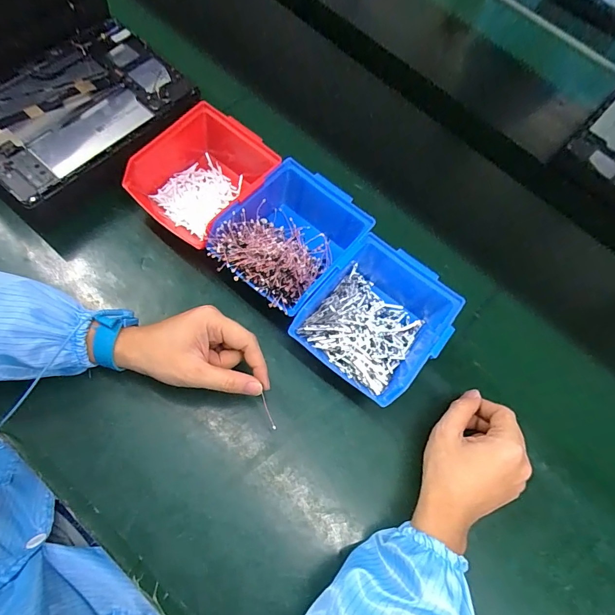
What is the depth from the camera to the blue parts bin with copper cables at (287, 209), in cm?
41.5
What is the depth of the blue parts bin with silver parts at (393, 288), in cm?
39.8
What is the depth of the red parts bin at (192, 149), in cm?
43.4
